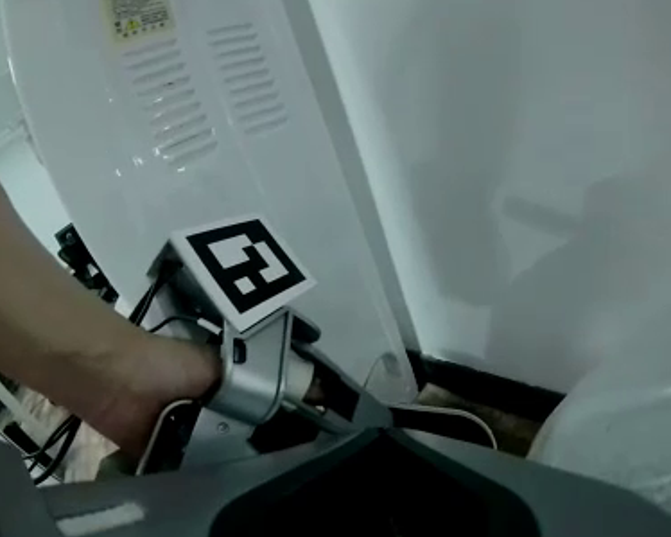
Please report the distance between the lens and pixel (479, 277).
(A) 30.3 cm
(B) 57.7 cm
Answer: A
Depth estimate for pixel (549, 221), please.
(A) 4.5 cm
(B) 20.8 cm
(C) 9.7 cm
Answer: B
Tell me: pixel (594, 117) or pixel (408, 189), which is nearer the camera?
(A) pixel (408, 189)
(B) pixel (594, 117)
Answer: B
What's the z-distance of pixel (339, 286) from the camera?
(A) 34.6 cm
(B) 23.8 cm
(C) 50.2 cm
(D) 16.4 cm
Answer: A
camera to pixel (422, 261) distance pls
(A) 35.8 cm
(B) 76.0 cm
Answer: A
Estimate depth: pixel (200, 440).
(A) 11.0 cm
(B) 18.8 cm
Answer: A
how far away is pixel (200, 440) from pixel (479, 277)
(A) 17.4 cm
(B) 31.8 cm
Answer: B
